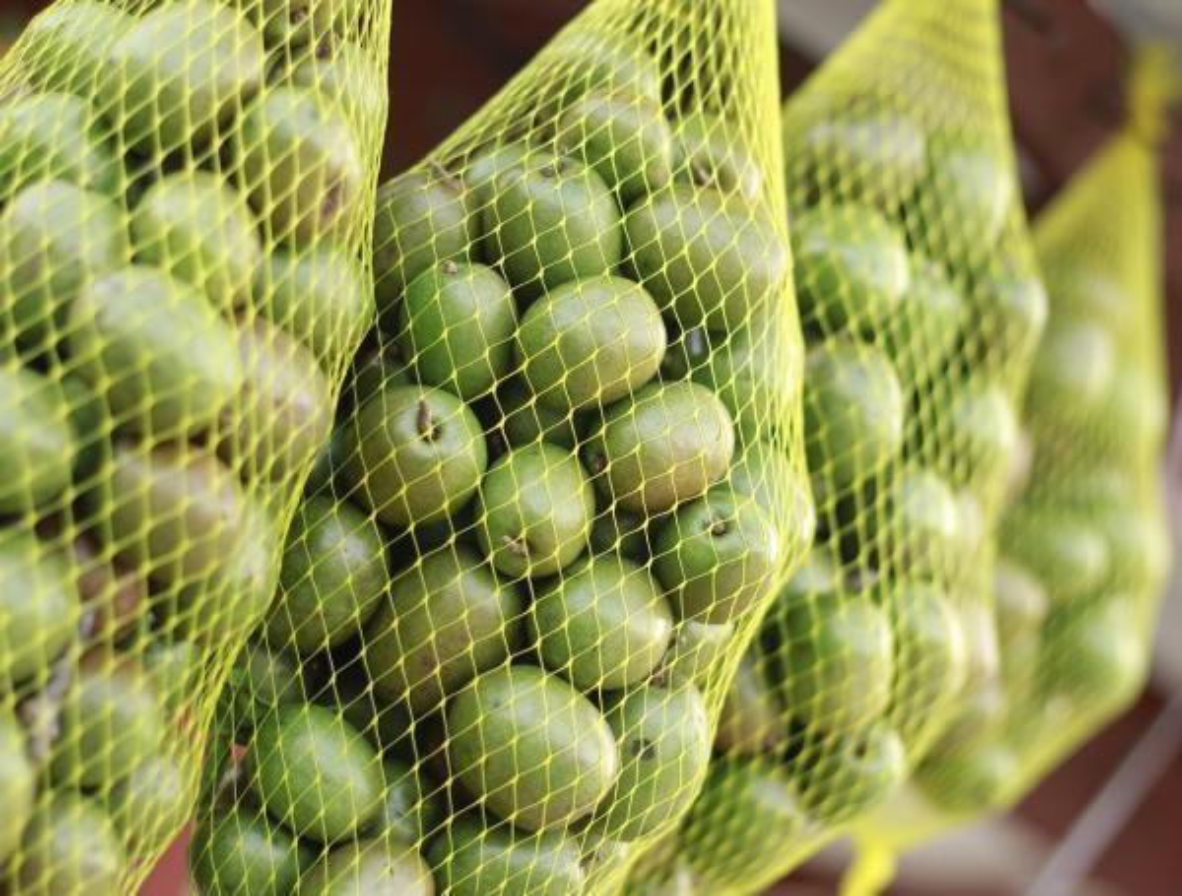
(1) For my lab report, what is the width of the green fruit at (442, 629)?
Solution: 3.9 cm
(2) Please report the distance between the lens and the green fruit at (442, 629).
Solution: 62.8 cm
